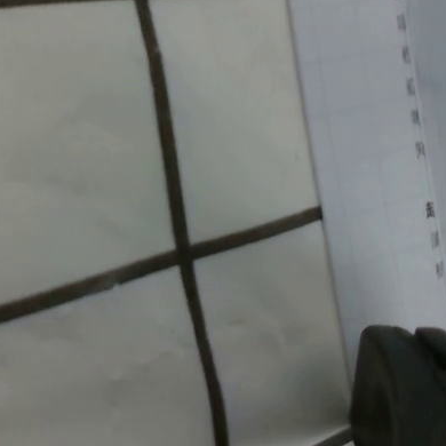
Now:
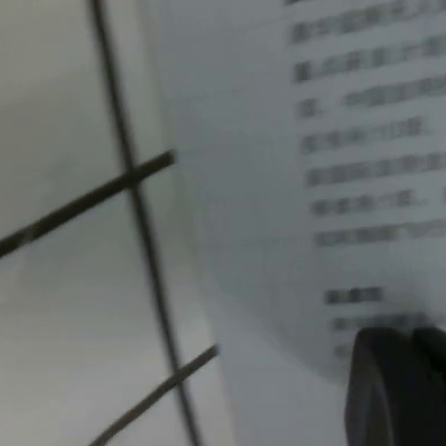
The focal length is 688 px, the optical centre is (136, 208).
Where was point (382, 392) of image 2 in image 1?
on the gripper
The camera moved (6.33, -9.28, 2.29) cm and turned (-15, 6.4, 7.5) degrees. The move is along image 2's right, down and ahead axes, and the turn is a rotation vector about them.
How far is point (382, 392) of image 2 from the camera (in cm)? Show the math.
Match in image 1: it moves with the camera, so can't triangulate
Depth: about 9.2 cm
